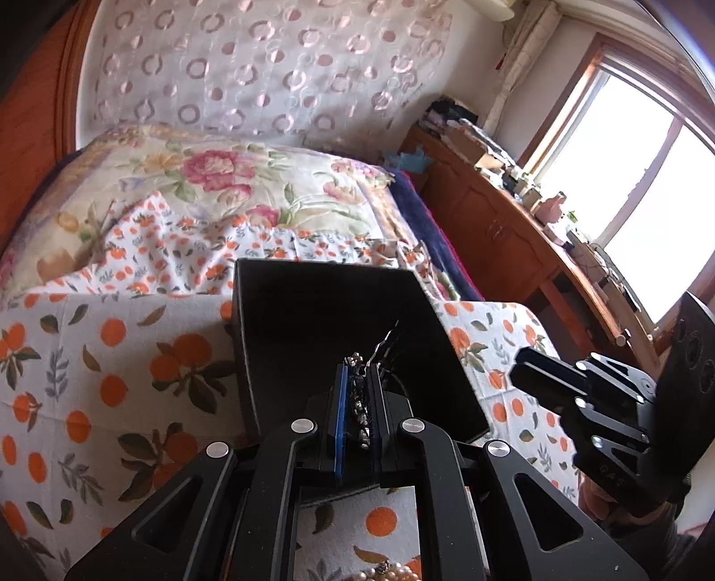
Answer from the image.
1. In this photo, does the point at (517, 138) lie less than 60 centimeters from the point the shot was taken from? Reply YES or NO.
NO.
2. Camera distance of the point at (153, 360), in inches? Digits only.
5.4
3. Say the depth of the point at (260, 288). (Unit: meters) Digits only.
0.154
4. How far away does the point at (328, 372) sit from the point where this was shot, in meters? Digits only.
0.186
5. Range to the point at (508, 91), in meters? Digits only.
1.309
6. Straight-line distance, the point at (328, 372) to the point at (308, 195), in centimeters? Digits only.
78.8
